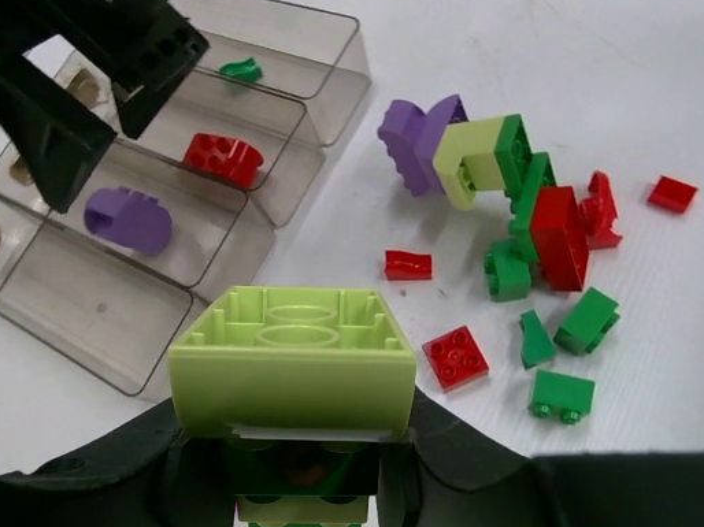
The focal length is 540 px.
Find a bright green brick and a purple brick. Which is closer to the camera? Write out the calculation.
Bright green brick: pixel (289, 362), depth ≈ 7.6 cm
Purple brick: pixel (128, 218), depth ≈ 40.0 cm
Comparison: 7.6 < 40.0
Answer: bright green brick
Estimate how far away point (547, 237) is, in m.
0.307
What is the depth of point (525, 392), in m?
0.336
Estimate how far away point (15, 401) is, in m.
0.428
